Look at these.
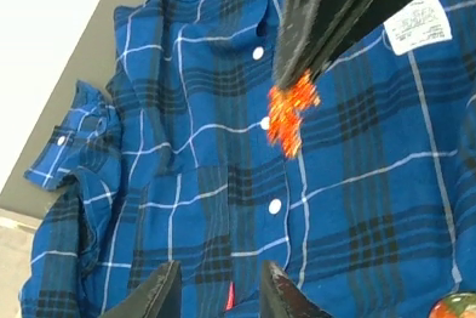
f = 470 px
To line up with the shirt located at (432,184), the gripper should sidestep right.
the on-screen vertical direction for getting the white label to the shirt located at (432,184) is down
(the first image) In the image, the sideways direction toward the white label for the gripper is right.
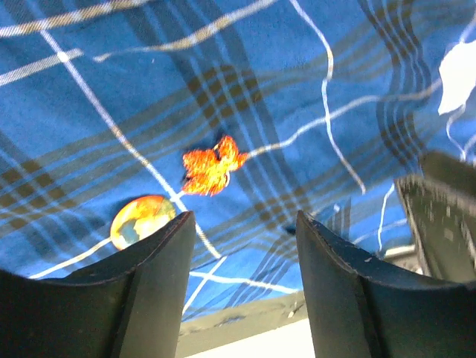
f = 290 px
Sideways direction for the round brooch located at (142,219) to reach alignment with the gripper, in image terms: right.
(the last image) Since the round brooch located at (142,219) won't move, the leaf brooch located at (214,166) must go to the left in the image to meet it.
